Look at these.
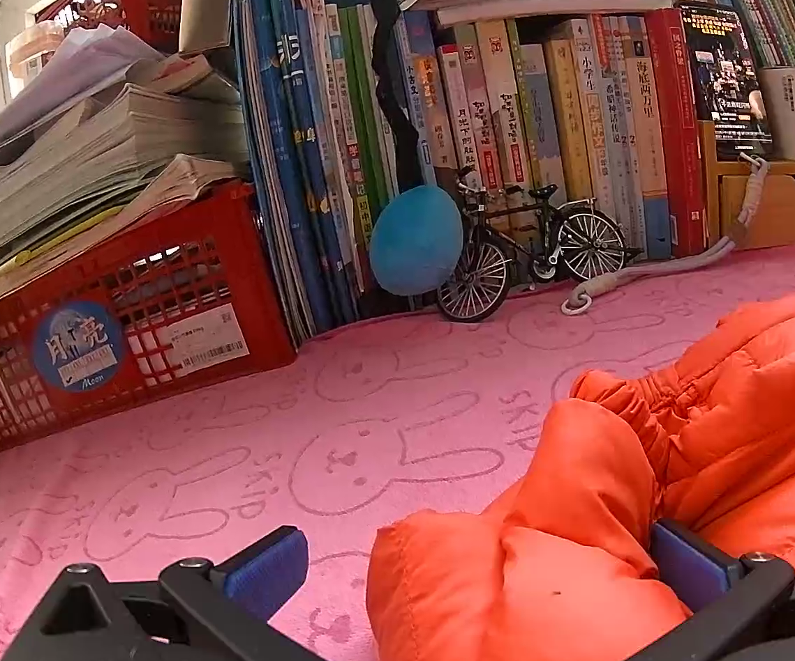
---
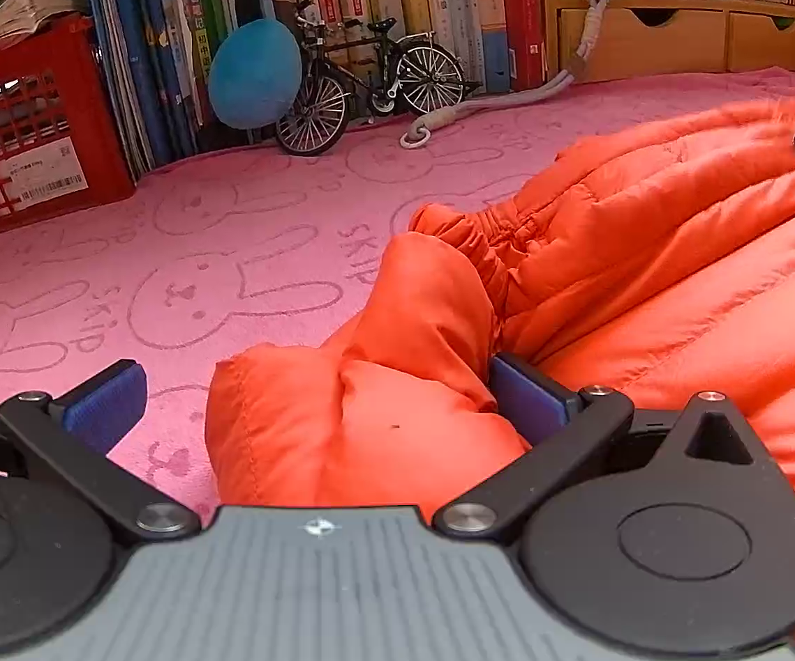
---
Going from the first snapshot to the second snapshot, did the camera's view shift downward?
yes
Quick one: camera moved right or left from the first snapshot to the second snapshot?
right
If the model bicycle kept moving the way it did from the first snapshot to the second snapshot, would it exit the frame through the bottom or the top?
the top
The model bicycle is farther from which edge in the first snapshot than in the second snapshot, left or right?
left
